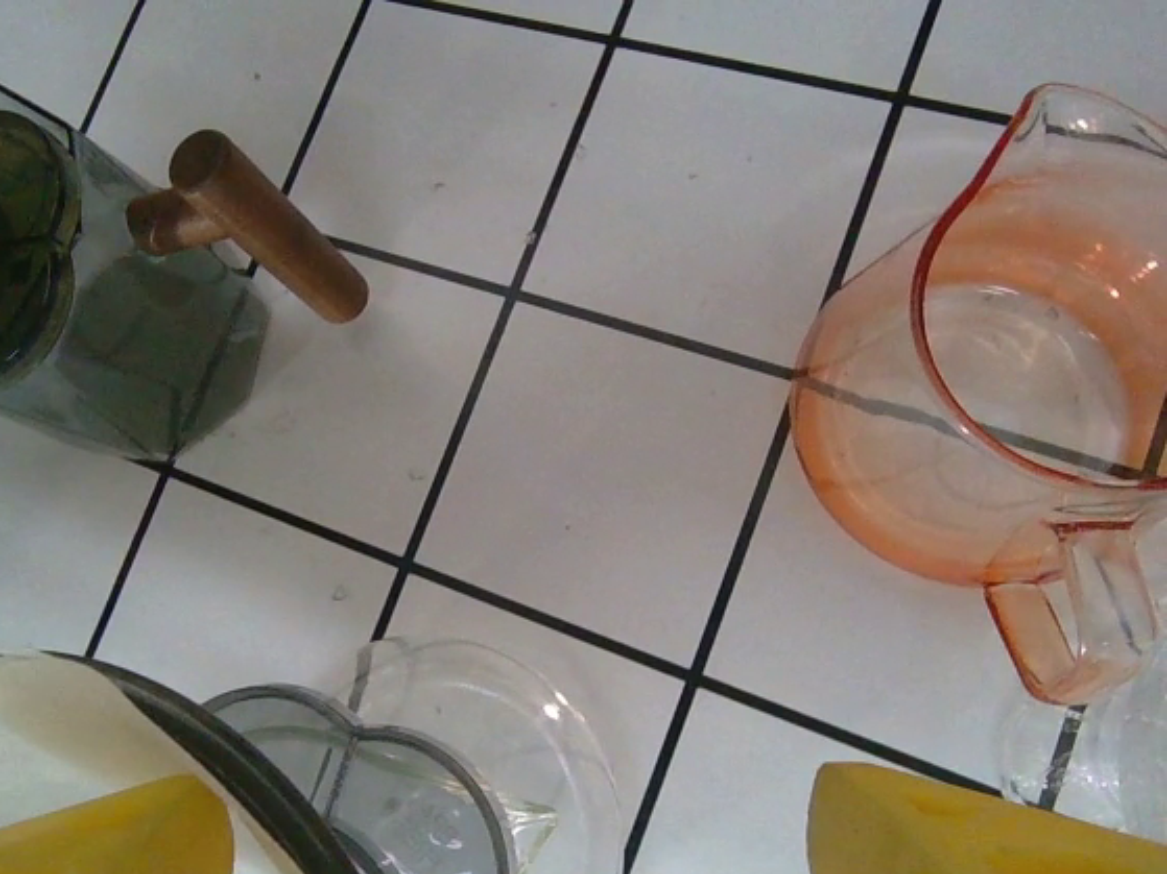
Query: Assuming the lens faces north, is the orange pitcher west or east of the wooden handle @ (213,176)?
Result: East
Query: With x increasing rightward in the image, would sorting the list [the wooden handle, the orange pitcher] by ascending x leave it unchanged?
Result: Yes
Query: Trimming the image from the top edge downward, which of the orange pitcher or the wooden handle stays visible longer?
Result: The orange pitcher
